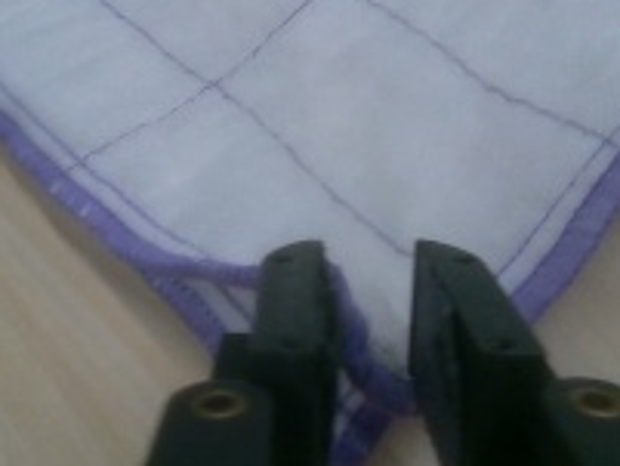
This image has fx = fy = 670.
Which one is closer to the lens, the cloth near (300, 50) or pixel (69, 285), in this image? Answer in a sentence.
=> The nearer one is pixel (69, 285).
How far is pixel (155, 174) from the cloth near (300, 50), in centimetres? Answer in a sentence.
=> The distance is about 5.1 centimetres.
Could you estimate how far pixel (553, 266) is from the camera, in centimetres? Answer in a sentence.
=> It's about 14.1 centimetres away.
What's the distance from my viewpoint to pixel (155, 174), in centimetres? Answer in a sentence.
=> That's 15.9 centimetres.
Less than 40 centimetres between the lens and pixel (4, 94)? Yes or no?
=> yes
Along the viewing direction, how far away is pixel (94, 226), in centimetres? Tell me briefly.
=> Roughly 15.1 centimetres from the viewpoint.
